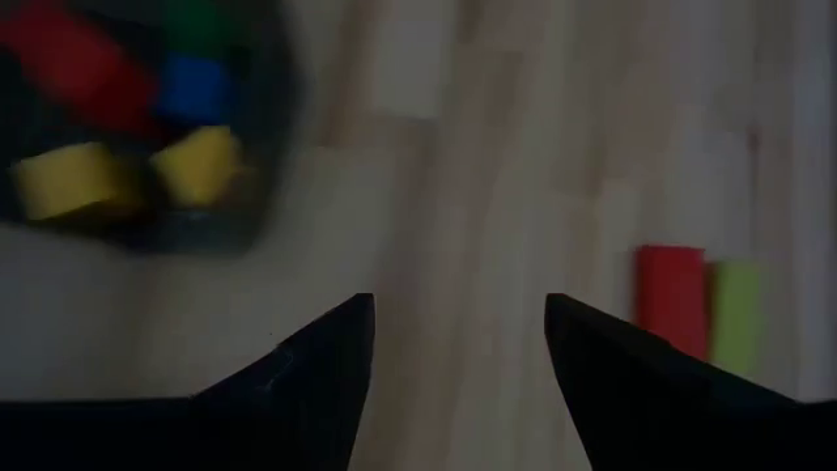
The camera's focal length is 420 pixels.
Going by the picture, should the blue cube located at 196,83 be shifted right or left to make it more off-centre? Return JSON.
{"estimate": "left"}

If the red bar block located at 672,318 were shoved sideways into the blue cube located at 196,83, which side of the red bar block located at 672,318 would take the hit, right or left, as the camera sees it? Return JSON.
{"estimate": "left"}

